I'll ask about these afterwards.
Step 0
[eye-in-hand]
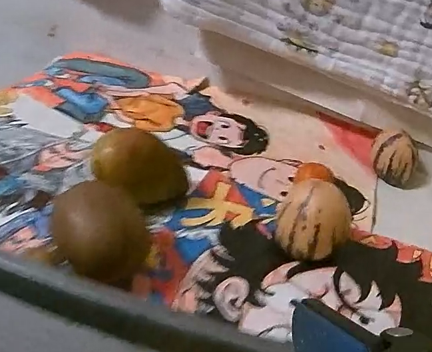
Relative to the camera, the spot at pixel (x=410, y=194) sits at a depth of 454 millimetres.
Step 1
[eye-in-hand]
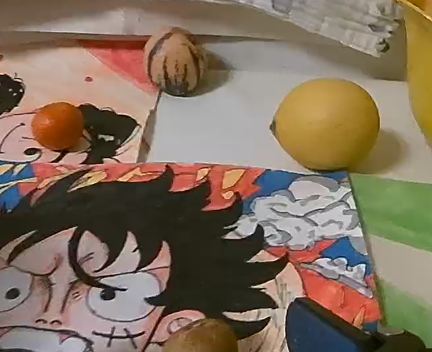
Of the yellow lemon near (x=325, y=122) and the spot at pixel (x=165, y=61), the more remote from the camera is the spot at pixel (x=165, y=61).
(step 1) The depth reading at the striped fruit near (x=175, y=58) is 362 millimetres.
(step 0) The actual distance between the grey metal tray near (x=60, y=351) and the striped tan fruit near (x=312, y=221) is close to 174 millimetres.
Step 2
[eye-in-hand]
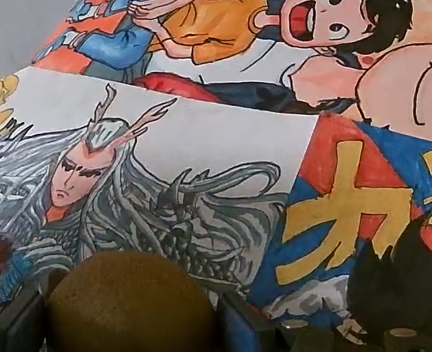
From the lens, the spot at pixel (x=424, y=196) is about 184 millimetres away.
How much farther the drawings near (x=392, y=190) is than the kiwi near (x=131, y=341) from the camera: 63 millimetres.
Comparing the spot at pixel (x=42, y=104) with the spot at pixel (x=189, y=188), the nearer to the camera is the spot at pixel (x=189, y=188).
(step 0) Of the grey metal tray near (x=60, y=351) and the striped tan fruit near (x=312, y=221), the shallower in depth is the grey metal tray.
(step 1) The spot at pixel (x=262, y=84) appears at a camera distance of 397 millimetres.
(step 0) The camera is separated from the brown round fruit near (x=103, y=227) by 268 millimetres.
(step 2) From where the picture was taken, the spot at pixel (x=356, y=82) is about 234 millimetres away.
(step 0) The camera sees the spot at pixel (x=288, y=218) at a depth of 324 millimetres.
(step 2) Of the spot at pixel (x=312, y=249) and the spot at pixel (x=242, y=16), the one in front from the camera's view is the spot at pixel (x=312, y=249).
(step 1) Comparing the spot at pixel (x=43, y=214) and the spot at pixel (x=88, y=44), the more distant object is the spot at pixel (x=88, y=44).
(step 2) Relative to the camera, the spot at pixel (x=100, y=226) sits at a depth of 226 millimetres.
